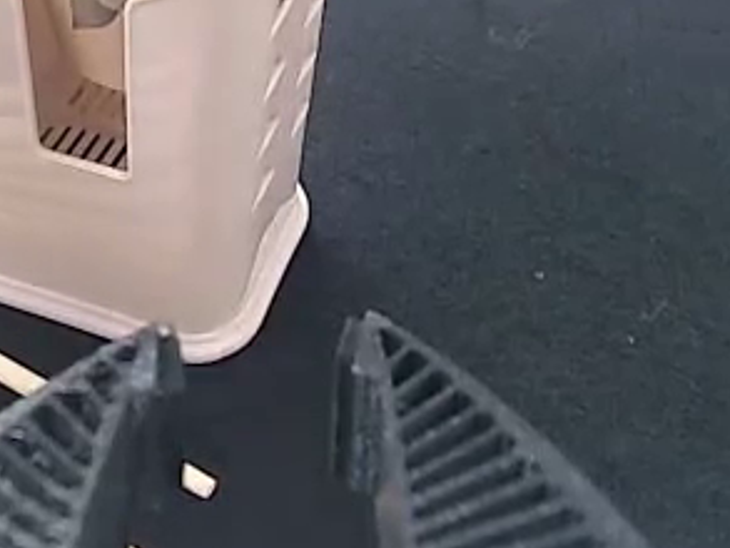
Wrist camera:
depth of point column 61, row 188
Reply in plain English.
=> Point column 61, row 188 lies at roughly 25.0 centimetres from the camera.
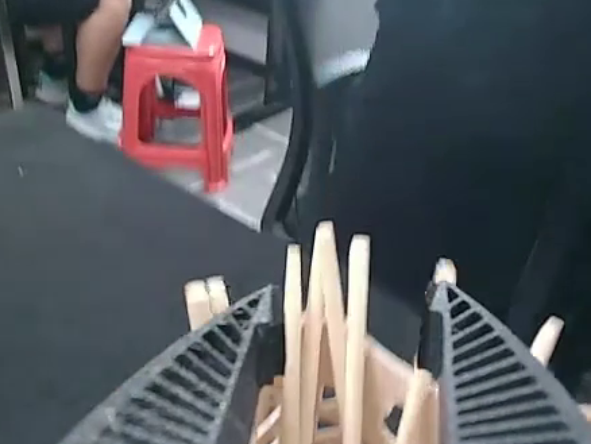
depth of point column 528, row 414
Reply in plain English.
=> Point column 528, row 414 lies at roughly 8.7 centimetres from the camera.
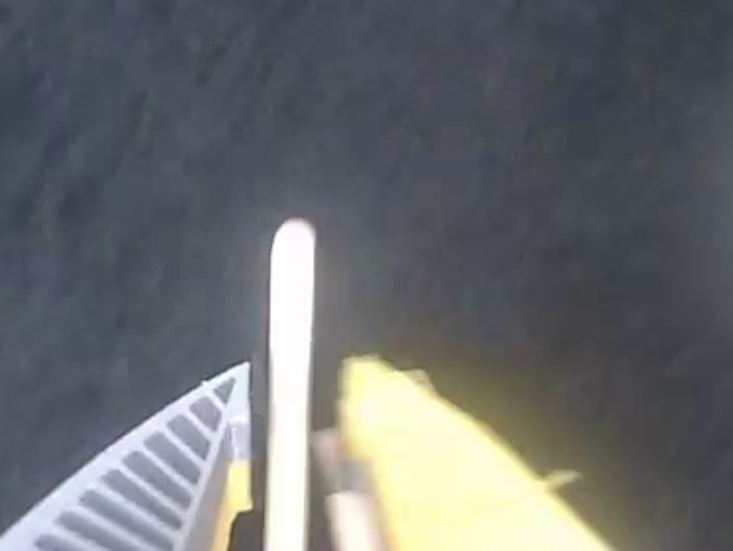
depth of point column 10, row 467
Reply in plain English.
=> Point column 10, row 467 lies at roughly 12.9 centimetres from the camera.
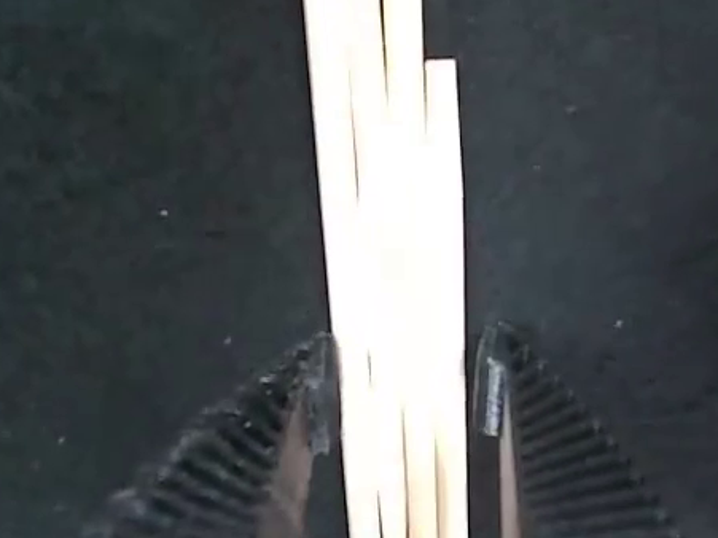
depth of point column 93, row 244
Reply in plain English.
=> Point column 93, row 244 lies at roughly 12.2 centimetres from the camera.
